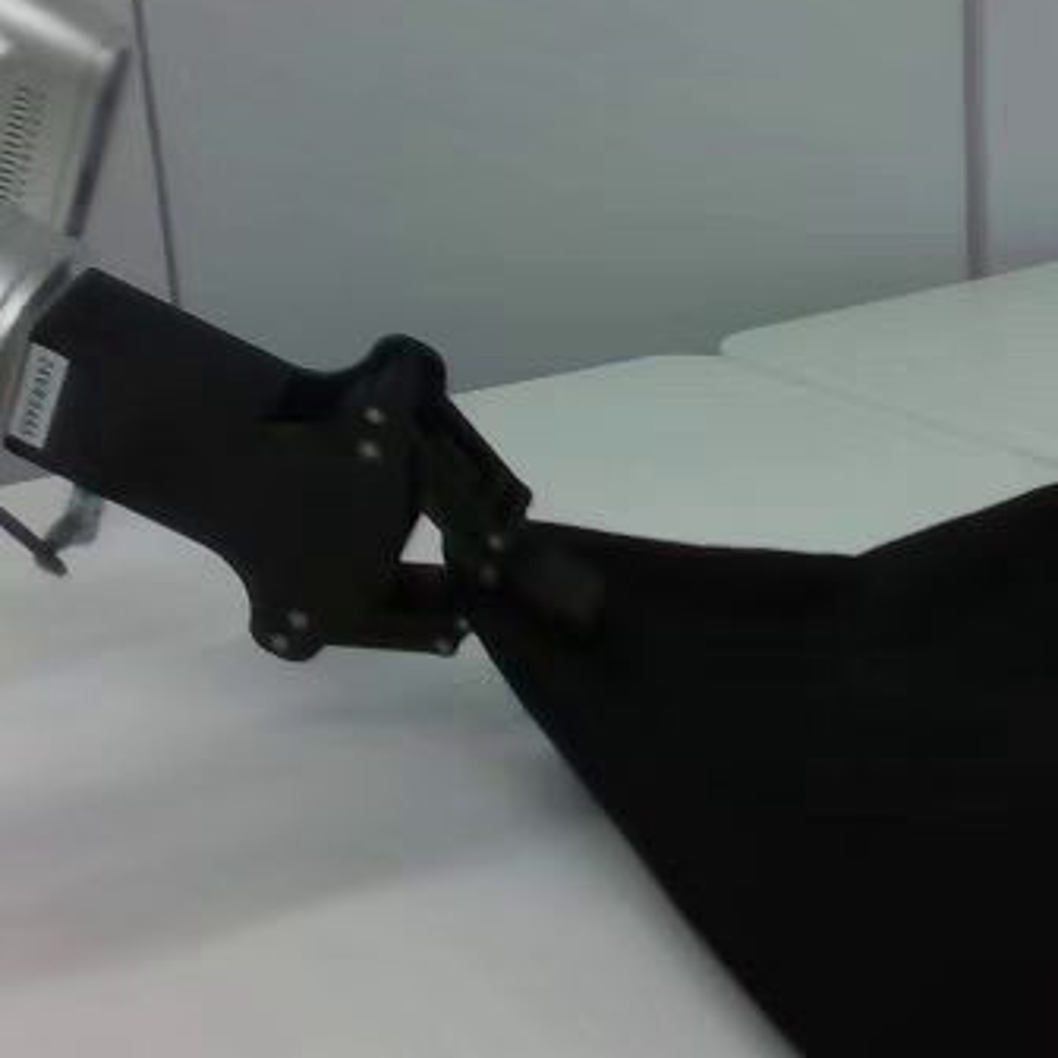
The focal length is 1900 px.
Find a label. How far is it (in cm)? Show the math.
Location: (42, 385)
Edge pixels: (25, 441), (50, 350)
Size in pixels = sqrt((50 - 25)^2 + (441 - 350)^2) = 94 px
Actual size ≈ 2.2 cm
Depth = focal length * actual size / size in pixels = 1900 * 2.2 / 94 = 44.5 cm
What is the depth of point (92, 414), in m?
0.432
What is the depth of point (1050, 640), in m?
0.492
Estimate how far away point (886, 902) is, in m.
0.382
